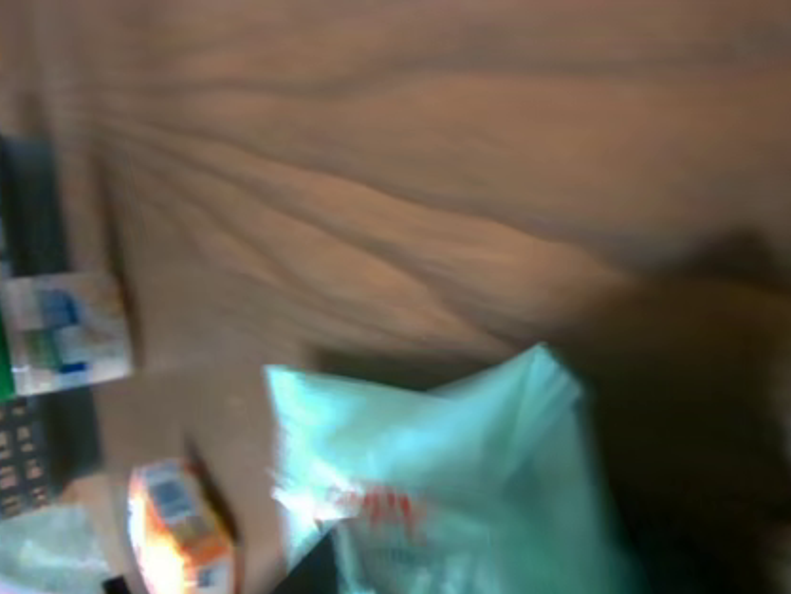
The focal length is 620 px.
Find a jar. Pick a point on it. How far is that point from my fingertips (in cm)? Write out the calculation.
Where the fingertips would meet: at (480, 565), depth ≈ 9.5 cm
Jar: at (38, 329), depth ≈ 32.4 cm
Ahead = object depth - fingertip depth = 32.4 - 9.5 = 22.9 cm
Right of the fingertips ≈ -23.5 cm
Down from the fingertips ≈ -4.0 cm
Distance = √(ahead² + right² + down²) = √(22.9² + (-23.5)² + (-4.0)²) = 33.1 cm
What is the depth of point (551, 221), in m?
0.10
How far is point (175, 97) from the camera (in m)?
0.23
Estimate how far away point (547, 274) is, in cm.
9.9
